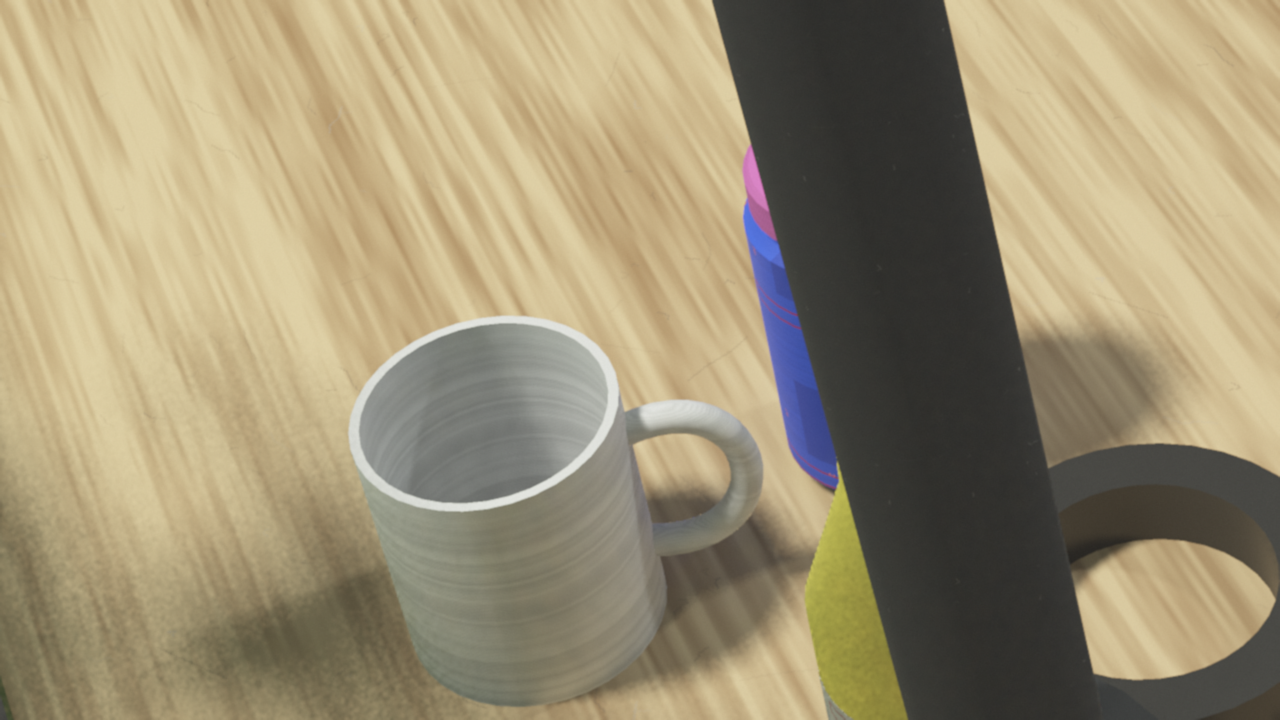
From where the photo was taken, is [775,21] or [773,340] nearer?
[775,21]

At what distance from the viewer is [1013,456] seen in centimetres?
69.7

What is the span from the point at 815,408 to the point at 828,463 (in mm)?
24

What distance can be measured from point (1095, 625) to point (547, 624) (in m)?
0.162

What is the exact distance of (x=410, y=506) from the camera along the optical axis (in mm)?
1020

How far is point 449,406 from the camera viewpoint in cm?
108.7

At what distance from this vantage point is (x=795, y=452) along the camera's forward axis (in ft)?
3.655

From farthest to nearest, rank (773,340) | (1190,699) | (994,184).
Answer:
(994,184)
(773,340)
(1190,699)

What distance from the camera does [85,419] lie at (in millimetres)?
1198

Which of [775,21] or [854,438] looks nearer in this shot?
[775,21]

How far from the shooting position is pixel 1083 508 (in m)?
1.064

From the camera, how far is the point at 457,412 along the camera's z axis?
1.090 metres

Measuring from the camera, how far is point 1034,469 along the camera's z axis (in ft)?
2.315

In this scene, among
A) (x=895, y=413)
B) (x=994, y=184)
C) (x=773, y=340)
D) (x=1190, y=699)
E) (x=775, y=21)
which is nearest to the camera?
(x=775, y=21)

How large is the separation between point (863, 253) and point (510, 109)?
0.632 meters

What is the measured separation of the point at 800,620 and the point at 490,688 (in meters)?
0.095

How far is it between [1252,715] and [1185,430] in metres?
0.132

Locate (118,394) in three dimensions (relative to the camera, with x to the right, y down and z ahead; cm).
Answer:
(-17.5, 1.2, 120.4)

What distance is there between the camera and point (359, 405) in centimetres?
105.3

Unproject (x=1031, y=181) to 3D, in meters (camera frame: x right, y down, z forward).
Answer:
(0.132, -0.060, 1.203)

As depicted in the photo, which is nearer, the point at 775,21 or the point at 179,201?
the point at 775,21

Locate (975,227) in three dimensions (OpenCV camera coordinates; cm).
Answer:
(6.2, -2.5, 66.4)
